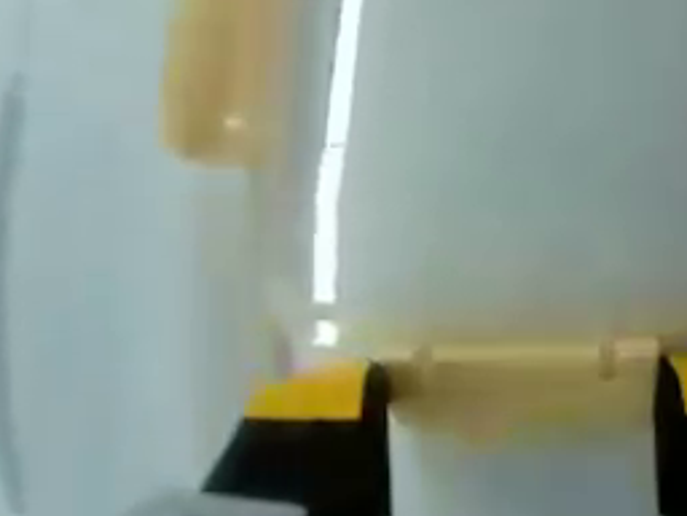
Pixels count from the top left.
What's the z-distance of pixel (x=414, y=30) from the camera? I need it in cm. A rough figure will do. ~14cm
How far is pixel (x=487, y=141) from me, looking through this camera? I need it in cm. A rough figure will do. ~13cm
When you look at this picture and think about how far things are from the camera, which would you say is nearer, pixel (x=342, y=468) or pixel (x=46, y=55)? pixel (x=342, y=468)
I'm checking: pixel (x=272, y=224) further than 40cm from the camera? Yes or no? no
